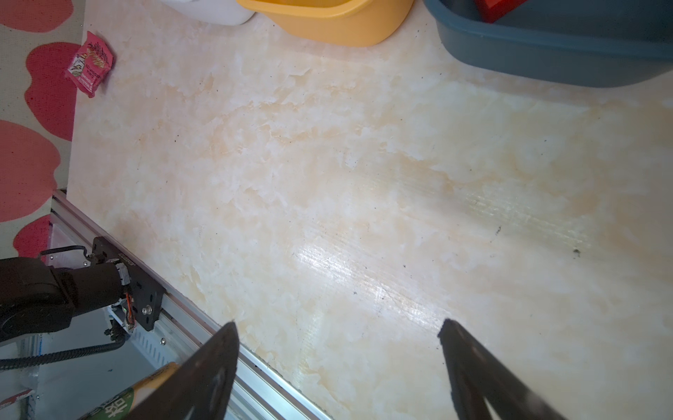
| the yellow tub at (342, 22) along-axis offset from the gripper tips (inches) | 5.5 |
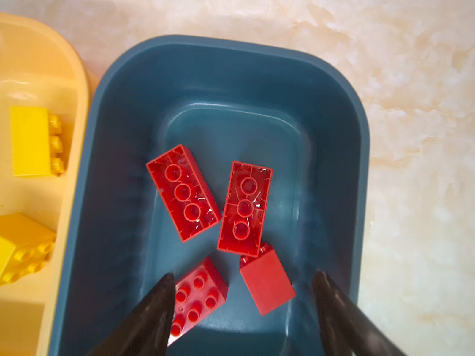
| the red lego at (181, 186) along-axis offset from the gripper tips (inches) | 2.8 |
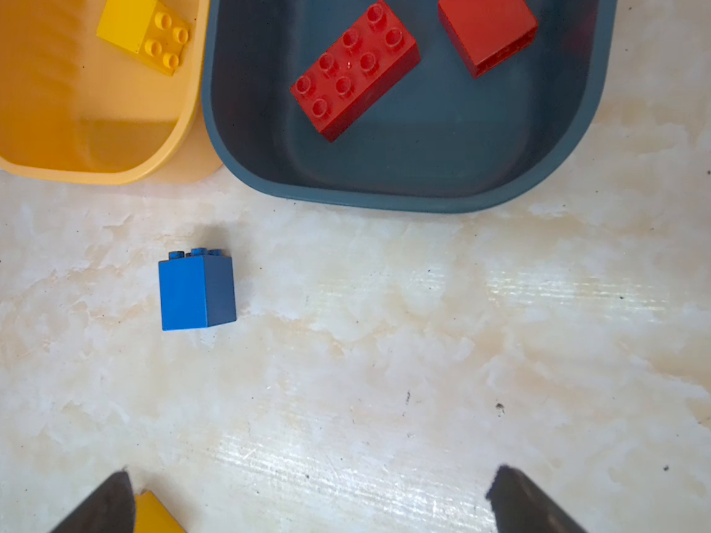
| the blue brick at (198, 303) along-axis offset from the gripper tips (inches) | 5.4 |
